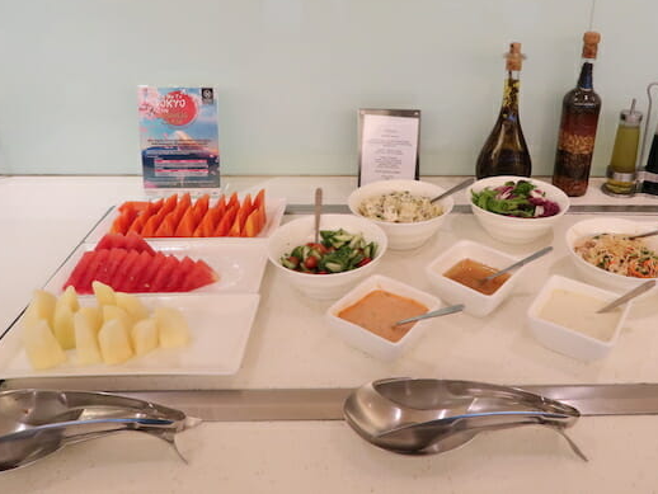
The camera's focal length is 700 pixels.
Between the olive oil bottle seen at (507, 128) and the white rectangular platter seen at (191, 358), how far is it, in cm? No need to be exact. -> 68 centimeters
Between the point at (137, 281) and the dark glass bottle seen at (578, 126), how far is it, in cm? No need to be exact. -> 76 centimeters
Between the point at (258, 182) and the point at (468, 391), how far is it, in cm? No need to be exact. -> 71 centimeters
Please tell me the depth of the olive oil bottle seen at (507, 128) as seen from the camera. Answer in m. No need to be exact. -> 1.26 meters
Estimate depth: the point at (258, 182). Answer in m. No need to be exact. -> 1.35 meters
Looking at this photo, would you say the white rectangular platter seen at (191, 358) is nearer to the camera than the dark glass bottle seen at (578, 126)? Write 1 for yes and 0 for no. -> 1
